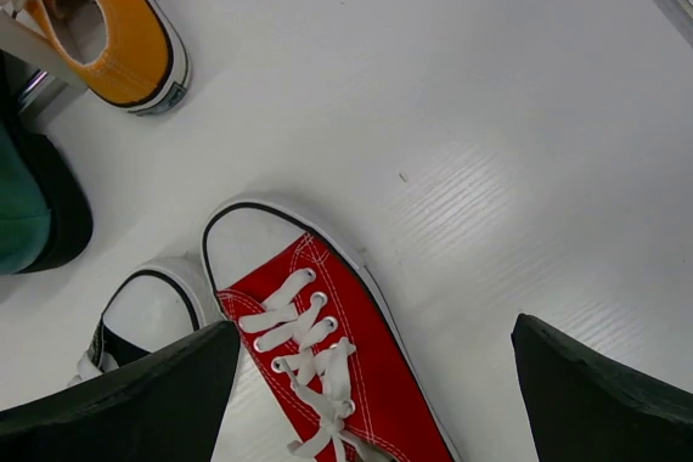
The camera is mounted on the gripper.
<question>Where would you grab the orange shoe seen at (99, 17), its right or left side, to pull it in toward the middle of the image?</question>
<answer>Right</answer>
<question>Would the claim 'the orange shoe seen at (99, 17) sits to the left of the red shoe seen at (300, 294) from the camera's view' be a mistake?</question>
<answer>No</answer>
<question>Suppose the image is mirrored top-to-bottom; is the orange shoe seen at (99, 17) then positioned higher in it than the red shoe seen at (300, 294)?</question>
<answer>No</answer>
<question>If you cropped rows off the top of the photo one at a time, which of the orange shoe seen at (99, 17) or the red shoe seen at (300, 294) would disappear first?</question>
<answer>The orange shoe</answer>
